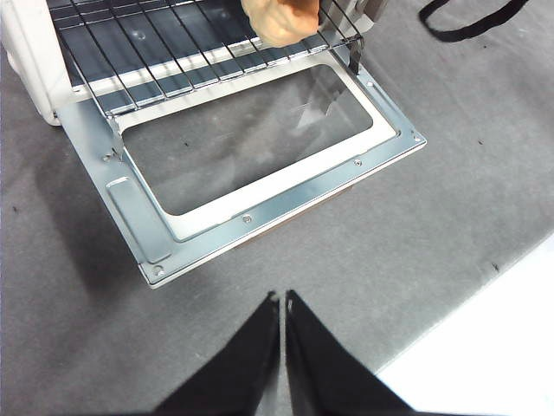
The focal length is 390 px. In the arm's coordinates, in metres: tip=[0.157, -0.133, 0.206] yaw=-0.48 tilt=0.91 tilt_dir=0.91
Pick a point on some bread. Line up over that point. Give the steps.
Bread: pixel (279, 19)
Spot straight below the gripper: (227, 372)
Error right in the image ≈ 0.013 m
Error up in the image ≈ 0.250 m
Image right, in the arm's axes = (cos(yaw), sin(yaw)) = (cos(-0.48), sin(-0.48)) = (0.887, -0.462)
Image up, in the arm's axes = (-sin(yaw), cos(yaw)) = (0.462, 0.887)
Move = error right × image right + error up × image up = 0.013 × (0.887, -0.462) + 0.250 × (0.462, 0.887) = (0.127, 0.216) m
Goal = tip + move = (0.157, -0.133) + (0.127, 0.216) = (0.284, 0.083) m
Length of the move = √(0.127² + 0.216²) = 0.251 m
Lined up before the move (within 0.02 m)? 0.251 ≥ 0.02, so no
